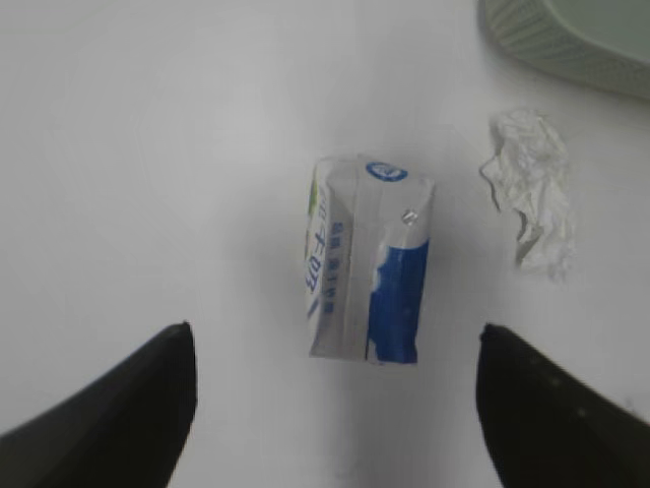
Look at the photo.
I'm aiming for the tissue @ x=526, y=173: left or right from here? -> Easy: right.
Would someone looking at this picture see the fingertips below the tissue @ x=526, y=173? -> Yes.
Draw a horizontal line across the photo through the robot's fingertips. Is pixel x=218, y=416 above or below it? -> In the photo, pixel x=218, y=416 is below the robot's fingertips.
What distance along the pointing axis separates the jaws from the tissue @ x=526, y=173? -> 13.8 cm ahead.
